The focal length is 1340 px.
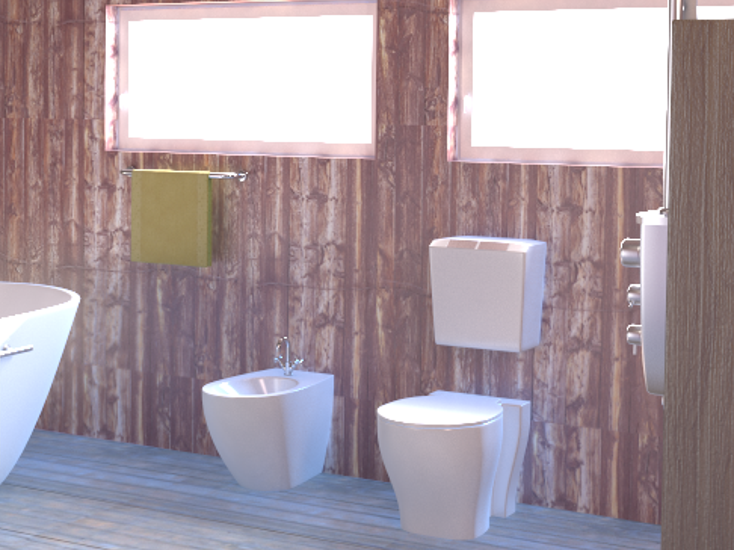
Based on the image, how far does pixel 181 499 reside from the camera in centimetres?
470

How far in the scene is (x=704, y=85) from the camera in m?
2.08

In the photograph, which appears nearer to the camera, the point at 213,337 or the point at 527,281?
the point at 527,281

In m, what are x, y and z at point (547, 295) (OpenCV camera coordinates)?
(0.61, 0.07, 4.51)

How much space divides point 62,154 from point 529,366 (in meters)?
2.20

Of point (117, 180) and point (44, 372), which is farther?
point (117, 180)

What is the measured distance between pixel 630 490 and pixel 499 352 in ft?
2.08

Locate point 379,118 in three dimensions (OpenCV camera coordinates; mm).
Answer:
(46, -560, 4779)

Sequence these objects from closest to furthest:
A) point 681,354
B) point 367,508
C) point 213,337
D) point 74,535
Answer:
point 681,354 < point 74,535 < point 367,508 < point 213,337

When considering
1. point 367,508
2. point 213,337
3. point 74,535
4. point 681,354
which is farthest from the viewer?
point 213,337

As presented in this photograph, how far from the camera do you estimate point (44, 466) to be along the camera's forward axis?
5140mm

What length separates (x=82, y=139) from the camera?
549 cm

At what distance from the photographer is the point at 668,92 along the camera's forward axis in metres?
2.23

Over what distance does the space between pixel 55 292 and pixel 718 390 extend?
11.4 feet

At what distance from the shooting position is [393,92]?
474 centimetres

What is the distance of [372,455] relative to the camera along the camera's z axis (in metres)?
4.93

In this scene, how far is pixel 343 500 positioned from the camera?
4674 millimetres

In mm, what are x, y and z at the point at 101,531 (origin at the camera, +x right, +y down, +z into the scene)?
(-830, 801, 4354)

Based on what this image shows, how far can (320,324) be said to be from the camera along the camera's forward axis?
499 centimetres

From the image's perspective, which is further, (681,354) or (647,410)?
(647,410)

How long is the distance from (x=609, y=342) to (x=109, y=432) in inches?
86.8

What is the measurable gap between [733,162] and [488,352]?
2625mm

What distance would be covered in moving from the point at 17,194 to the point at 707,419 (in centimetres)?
413
